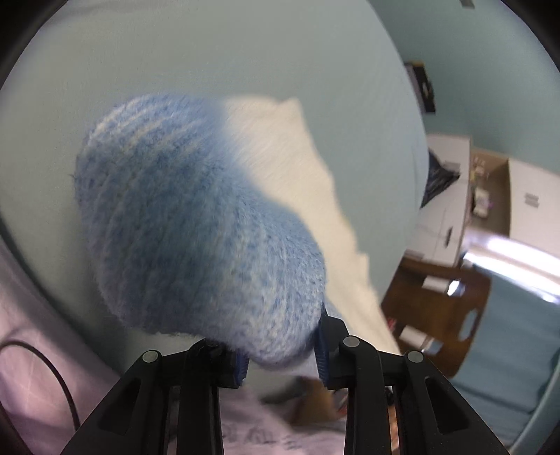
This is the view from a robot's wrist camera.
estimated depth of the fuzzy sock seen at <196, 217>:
7 cm
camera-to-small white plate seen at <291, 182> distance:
no small white plate in this image
